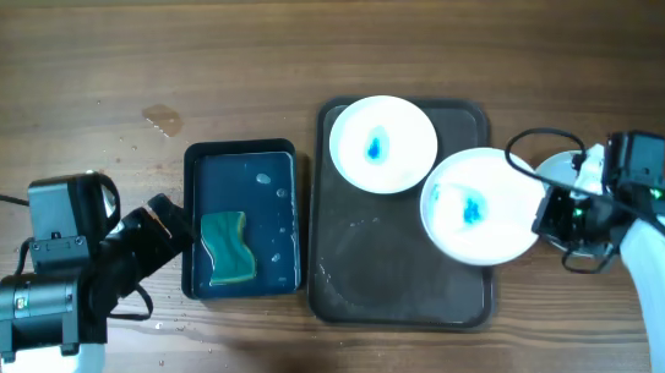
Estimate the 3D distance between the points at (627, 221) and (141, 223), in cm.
50.6
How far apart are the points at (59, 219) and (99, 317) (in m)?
0.095
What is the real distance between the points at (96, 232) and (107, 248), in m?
0.038
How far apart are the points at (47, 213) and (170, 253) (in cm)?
15.3
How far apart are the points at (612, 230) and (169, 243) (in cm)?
47.6
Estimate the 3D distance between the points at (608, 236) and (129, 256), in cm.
53.3
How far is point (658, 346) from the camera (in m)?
0.478
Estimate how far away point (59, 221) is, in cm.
48.0
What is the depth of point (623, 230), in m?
0.568
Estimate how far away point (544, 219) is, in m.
0.732
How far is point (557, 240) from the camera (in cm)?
73.7
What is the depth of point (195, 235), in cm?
62.8
